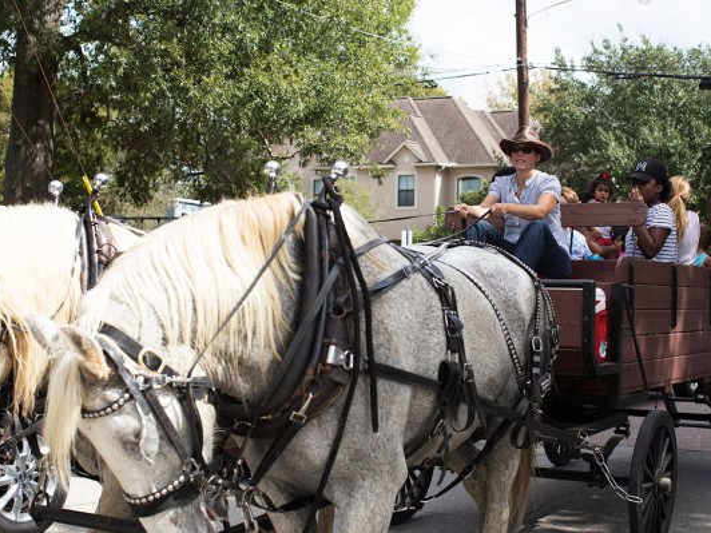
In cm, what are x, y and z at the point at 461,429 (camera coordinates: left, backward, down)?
(-45, -404, 69)

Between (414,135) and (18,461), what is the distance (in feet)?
133

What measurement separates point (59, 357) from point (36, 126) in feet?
44.9

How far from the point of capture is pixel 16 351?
4185 mm

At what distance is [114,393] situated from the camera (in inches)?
110

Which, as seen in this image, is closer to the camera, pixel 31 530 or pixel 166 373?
pixel 166 373

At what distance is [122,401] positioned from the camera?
2777 millimetres

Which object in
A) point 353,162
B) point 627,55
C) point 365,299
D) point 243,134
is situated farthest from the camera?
point 627,55

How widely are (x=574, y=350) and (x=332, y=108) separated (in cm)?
1212

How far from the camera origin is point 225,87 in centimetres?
1484

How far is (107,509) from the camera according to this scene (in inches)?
160

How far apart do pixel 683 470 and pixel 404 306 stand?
5739 millimetres

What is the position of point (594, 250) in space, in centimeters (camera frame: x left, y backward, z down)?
(-196, -787, -13)

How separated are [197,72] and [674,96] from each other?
16423 millimetres

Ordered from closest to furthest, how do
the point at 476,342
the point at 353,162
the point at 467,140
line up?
the point at 476,342, the point at 353,162, the point at 467,140

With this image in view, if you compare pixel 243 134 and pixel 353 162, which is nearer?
pixel 243 134

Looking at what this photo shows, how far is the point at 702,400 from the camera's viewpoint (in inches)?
283

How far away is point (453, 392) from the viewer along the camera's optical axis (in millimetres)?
3777

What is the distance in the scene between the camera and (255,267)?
332cm

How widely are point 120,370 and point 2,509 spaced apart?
374cm

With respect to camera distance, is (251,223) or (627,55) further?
(627,55)

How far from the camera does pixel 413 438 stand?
3.77m

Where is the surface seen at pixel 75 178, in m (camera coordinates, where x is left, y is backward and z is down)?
(5.88, -20.29, -1.85)
